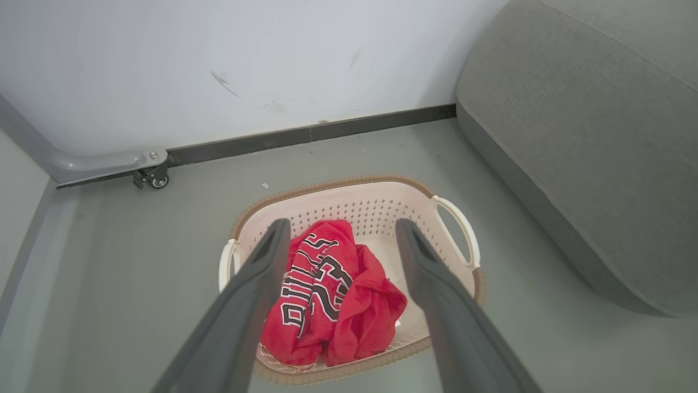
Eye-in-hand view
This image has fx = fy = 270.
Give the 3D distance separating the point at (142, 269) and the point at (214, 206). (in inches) about 6.3 in
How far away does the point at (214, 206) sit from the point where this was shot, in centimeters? about 54.0 cm
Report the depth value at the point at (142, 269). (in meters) about 0.452 m
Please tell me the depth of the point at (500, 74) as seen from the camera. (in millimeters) about 480 mm
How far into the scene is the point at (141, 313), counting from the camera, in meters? about 0.409 m
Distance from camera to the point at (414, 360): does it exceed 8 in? yes
